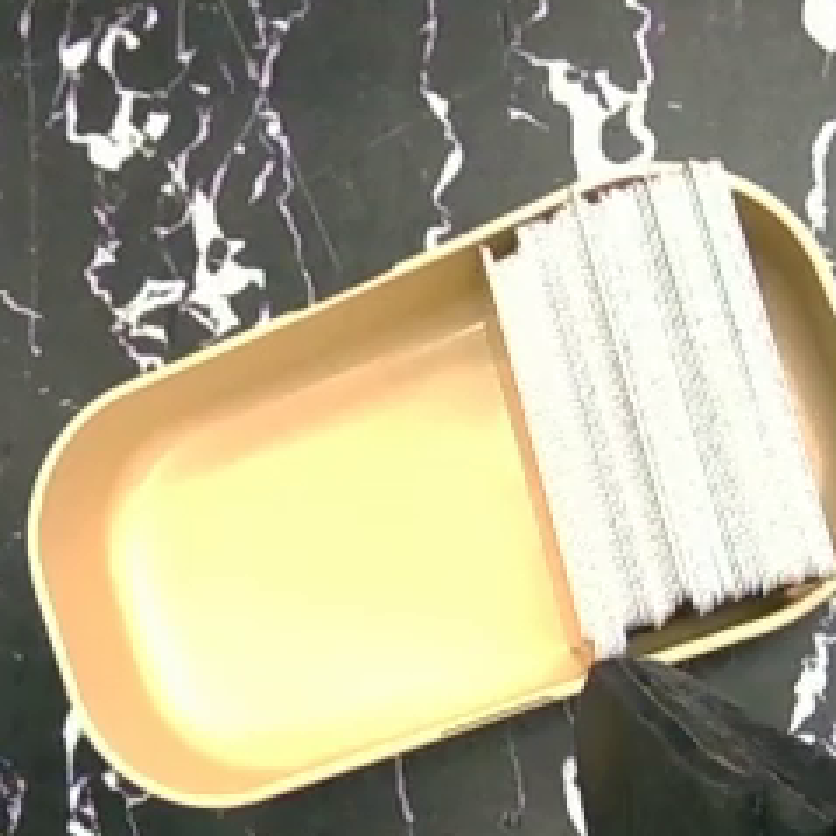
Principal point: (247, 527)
Roughly where is the credit cards relative to the camera, in centimeters? Use x right, y down, z forward for the axes and give x, y, z.
(8.3, -2.4, 26.8)
